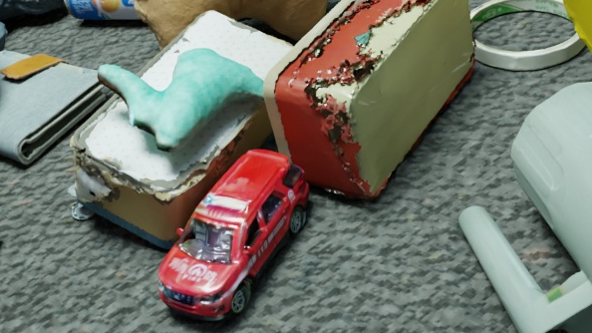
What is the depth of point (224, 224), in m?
0.51
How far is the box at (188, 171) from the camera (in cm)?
60.7
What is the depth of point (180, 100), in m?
0.54
